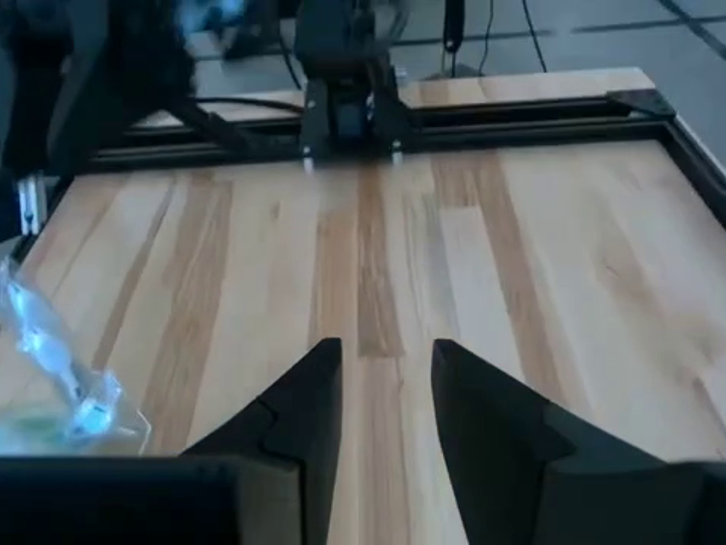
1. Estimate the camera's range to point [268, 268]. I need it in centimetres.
Approximately 48.6 centimetres
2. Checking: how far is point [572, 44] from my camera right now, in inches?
Approximately 106.2 inches
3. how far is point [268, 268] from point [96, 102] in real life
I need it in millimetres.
Approximately 300 millimetres
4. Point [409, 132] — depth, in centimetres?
Approximately 59.8 centimetres
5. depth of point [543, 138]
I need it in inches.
Approximately 23.5 inches
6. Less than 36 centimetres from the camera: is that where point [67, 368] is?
Yes
